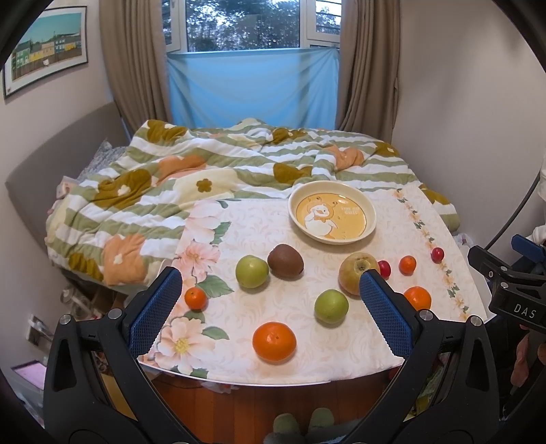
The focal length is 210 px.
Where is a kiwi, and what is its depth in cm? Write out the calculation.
Pixel: (285, 262)
Endpoints: (272, 249), (298, 275)
Size in pixels = √((298 − 272)² + (275 − 249)²) = 37 px
Physical size ≈ 6.2 cm
Depth = focal length × physical size ÷ size in pixels = 210 × 6.2 ÷ 37 = 35.2 cm
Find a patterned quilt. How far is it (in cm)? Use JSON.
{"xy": [114, 230], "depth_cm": 67.9}
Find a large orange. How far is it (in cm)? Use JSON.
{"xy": [273, 340], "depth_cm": 23.1}
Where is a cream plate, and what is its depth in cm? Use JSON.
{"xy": [334, 213], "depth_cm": 47.1}
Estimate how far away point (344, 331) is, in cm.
27.4
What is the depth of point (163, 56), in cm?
101.1
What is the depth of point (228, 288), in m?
0.34
